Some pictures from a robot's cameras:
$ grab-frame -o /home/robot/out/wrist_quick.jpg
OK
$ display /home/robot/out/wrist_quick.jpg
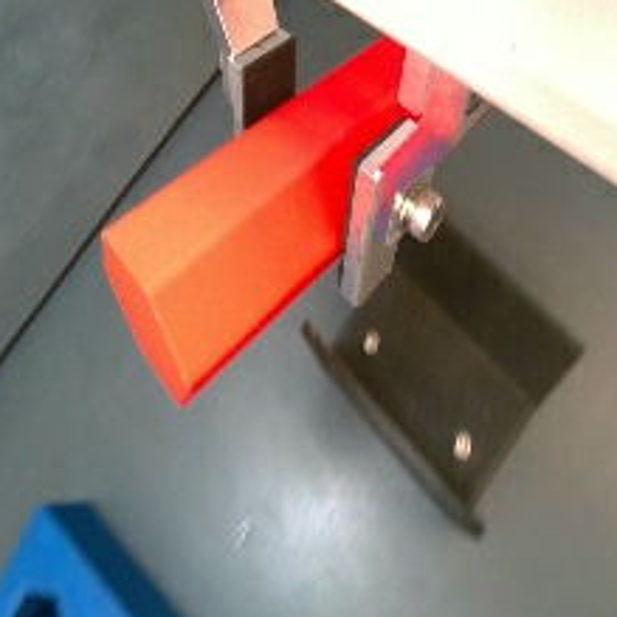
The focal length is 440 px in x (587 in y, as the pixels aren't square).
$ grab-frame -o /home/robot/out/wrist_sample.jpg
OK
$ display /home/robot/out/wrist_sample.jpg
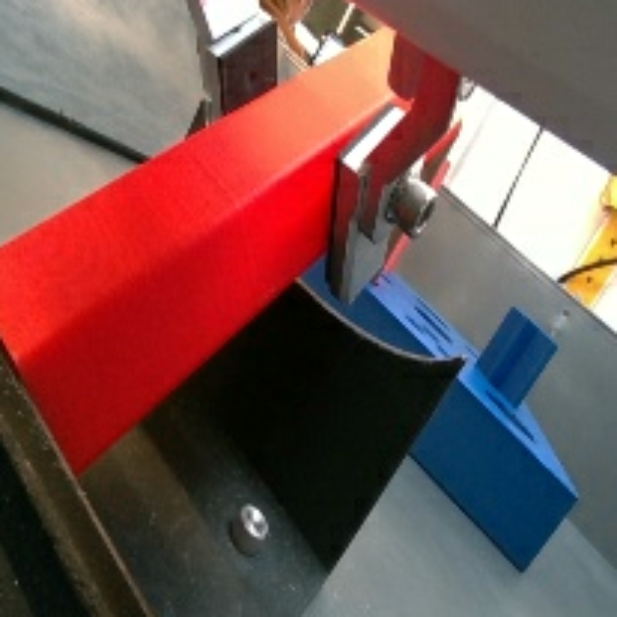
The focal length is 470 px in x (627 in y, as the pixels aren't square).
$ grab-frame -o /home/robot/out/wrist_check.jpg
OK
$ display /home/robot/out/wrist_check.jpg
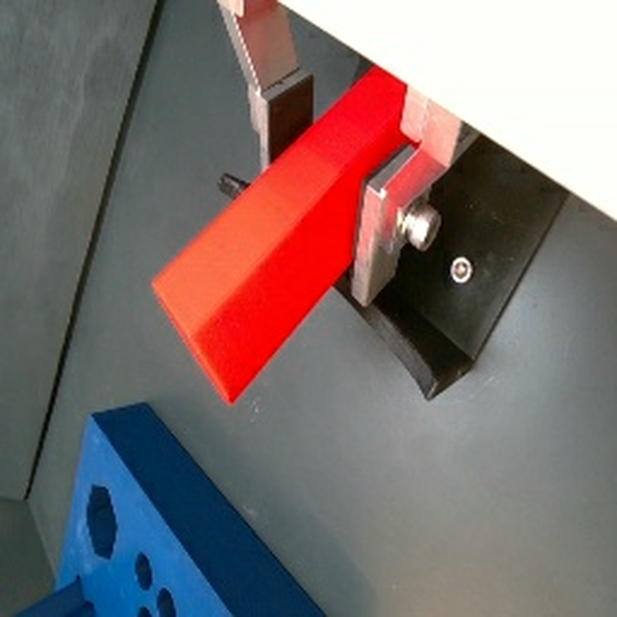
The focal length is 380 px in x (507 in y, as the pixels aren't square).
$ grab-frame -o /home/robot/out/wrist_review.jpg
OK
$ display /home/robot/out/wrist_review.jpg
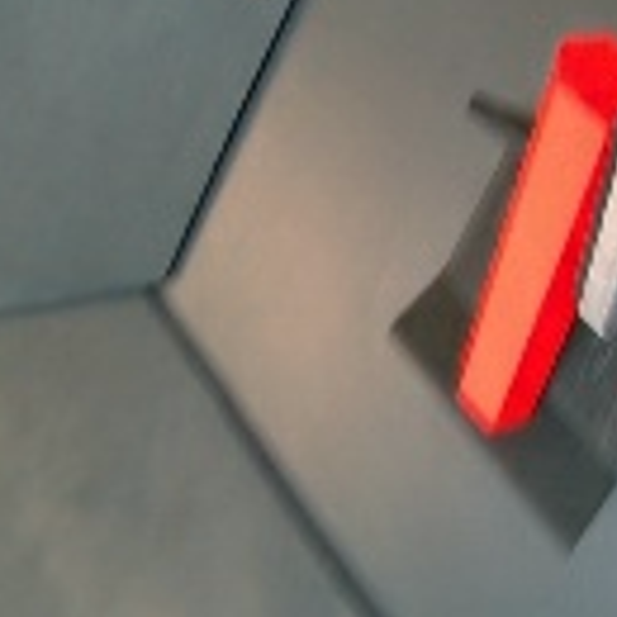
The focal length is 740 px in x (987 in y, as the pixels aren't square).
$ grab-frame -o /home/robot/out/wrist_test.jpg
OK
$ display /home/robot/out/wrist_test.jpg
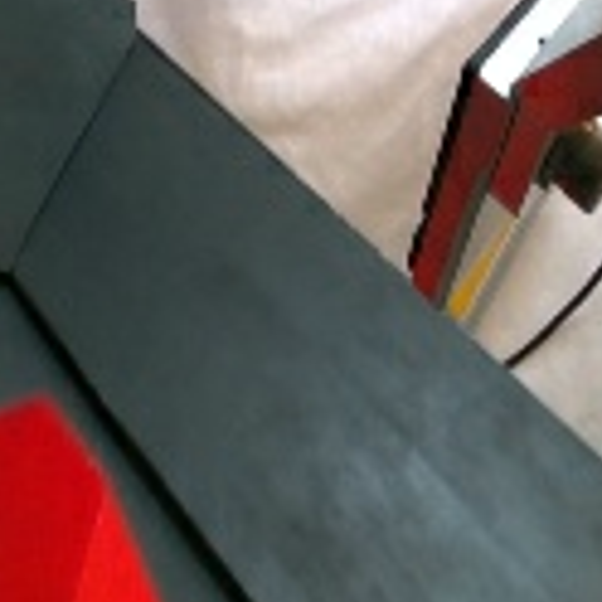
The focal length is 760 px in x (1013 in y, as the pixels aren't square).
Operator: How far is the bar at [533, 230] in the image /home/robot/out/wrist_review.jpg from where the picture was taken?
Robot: 27.7 cm
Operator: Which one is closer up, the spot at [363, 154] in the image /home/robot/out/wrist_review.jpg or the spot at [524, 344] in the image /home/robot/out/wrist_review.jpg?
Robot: the spot at [524, 344] in the image /home/robot/out/wrist_review.jpg
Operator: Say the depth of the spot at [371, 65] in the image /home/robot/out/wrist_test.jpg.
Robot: 63.4 cm
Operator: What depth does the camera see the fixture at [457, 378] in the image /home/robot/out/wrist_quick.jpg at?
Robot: 29.5 cm
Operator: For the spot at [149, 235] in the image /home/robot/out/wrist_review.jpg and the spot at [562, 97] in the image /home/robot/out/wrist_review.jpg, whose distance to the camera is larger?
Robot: the spot at [149, 235] in the image /home/robot/out/wrist_review.jpg
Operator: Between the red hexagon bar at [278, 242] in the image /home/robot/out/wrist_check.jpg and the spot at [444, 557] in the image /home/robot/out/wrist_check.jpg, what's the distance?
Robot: 16.2 cm
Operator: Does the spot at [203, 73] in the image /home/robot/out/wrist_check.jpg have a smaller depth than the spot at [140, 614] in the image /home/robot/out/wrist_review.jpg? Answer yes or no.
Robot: yes
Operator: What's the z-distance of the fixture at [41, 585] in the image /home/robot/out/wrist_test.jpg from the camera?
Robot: 13.1 cm
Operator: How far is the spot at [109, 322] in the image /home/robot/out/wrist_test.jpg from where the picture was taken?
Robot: 48.0 cm
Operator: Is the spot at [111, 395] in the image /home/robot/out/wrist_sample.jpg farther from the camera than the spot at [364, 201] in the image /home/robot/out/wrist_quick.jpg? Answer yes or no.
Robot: no
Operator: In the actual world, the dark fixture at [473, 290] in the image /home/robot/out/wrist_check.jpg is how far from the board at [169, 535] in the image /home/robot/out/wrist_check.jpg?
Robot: 21.0 cm
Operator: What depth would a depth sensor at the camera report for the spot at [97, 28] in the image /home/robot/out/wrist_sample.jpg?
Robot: 33.3 cm
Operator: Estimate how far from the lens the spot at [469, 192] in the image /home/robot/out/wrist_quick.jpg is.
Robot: 32.9 cm
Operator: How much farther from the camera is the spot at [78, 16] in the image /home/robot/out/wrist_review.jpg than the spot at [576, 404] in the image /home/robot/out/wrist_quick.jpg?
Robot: 15.8 cm
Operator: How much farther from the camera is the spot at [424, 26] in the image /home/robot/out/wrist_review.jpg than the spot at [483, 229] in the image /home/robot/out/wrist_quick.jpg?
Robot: 7.7 cm
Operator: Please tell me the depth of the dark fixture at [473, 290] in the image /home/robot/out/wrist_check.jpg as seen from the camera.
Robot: 18.1 cm
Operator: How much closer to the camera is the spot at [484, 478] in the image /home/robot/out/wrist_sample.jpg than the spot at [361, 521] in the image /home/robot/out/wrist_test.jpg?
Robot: 13.0 cm
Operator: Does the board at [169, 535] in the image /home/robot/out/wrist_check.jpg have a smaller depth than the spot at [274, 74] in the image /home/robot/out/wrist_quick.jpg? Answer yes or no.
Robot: no
